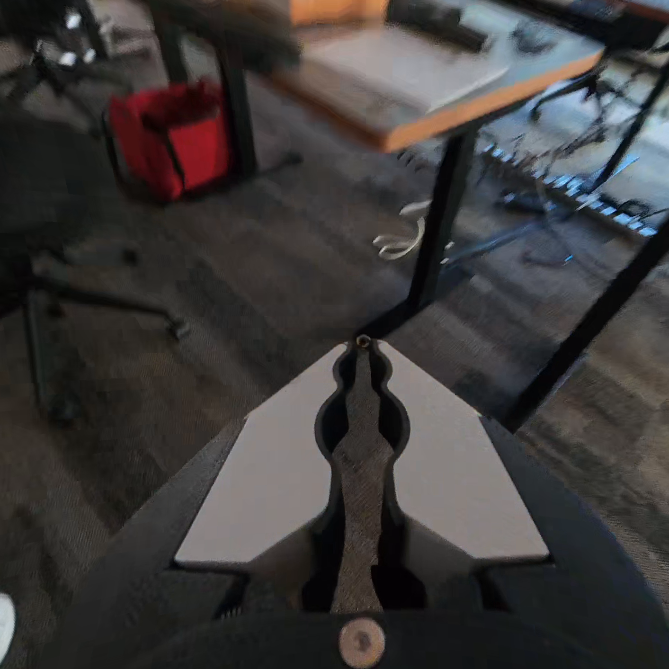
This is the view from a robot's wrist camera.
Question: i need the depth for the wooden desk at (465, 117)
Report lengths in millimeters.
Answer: 748 mm

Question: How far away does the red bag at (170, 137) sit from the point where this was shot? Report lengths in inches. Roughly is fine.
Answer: 61 in

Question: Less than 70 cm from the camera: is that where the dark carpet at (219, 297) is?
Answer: nope

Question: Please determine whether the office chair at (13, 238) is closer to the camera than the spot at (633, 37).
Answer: yep

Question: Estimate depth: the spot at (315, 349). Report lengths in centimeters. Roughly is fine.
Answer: 125 cm

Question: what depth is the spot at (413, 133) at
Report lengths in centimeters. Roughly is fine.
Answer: 68 cm

